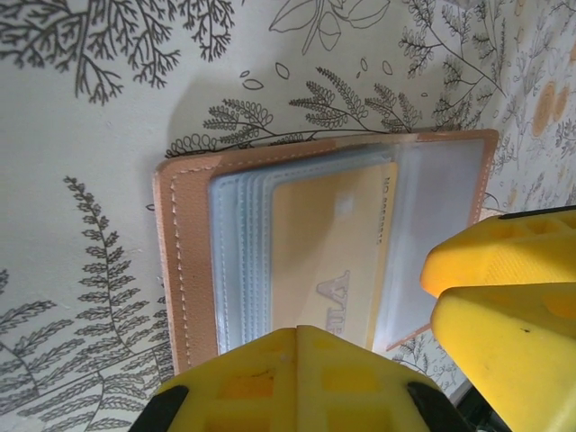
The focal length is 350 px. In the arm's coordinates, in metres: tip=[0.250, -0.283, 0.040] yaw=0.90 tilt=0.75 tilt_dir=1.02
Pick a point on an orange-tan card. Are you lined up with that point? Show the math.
Orange-tan card: pixel (328, 243)
Going straight down, the gripper lands at: (264, 320)
Gap right in the image ≈ 0.026 m
Gap up in the image ≈ 0.017 m
Image right, in the arm's axes = (cos(yaw), sin(yaw)) = (cos(0.90), sin(0.90)) = (0.622, 0.783)
Image up, in the arm's axes = (-sin(yaw), cos(yaw)) = (-0.783, 0.622)
Move = gap right × image right + gap up × image up = 0.026 × (0.622, 0.783) + 0.017 × (-0.783, 0.622) = (0.003, 0.031) m
Goal = tip + move = (0.250, -0.283) + (0.003, 0.031) = (0.253, -0.252) m
Distance to move = √(0.003² + 0.031²) = 0.031 m
Lined up (within 0.02 m)? 0.031 ≥ 0.02, so no
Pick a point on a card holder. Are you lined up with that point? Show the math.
Card holder: pixel (184, 261)
Going straight down, the gripper lands at: (264, 320)
Gap right in the image ≈ -0.018 m
Gap up in the image ≈ 0.025 m
Image right, in the arm's axes = (cos(yaw), sin(yaw)) = (cos(0.90), sin(0.90)) = (0.622, 0.783)
Image up, in the arm's axes = (-sin(yaw), cos(yaw)) = (-0.783, 0.622)
Move = gap right × image right + gap up × image up = -0.018 × (0.622, 0.783) + 0.025 × (-0.783, 0.622) = (-0.031, 0.001) m
Goal = tip + move = (0.250, -0.283) + (-0.031, 0.001) = (0.219, -0.282) m
Distance to move = √((-0.031)² + 0.001²) = 0.031 m
Lined up (within 0.02 m)? 0.031 ≥ 0.02, so no
